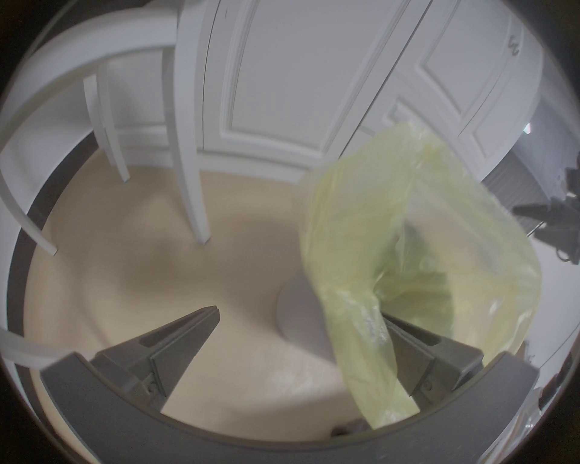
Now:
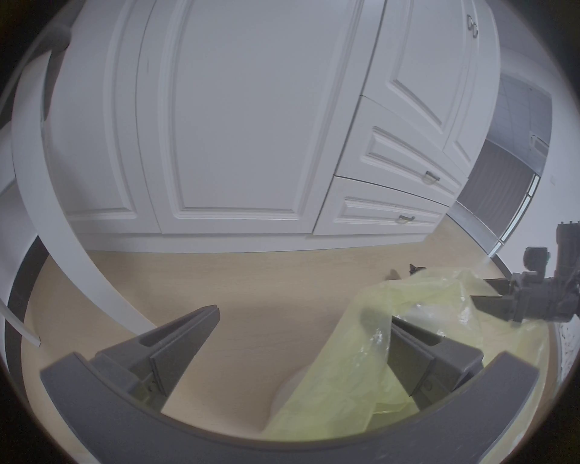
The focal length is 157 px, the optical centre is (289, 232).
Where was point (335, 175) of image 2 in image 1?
[358, 127]
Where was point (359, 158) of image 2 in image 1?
[381, 119]
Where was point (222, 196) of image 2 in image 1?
[265, 123]
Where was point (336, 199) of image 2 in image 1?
[355, 148]
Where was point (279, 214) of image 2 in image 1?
[306, 149]
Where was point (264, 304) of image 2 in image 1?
[281, 218]
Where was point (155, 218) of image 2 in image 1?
[202, 134]
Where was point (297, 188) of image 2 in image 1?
[326, 130]
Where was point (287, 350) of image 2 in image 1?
[294, 255]
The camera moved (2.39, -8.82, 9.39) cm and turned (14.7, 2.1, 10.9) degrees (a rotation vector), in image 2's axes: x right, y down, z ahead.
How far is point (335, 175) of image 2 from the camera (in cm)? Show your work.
In image 1: (358, 127)
Lens distortion: too large to triangulate
Depth by eye: about 34.5 cm
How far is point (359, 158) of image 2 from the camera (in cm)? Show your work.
In image 1: (381, 119)
Lens distortion: too large to triangulate
Depth by eye: about 32.3 cm
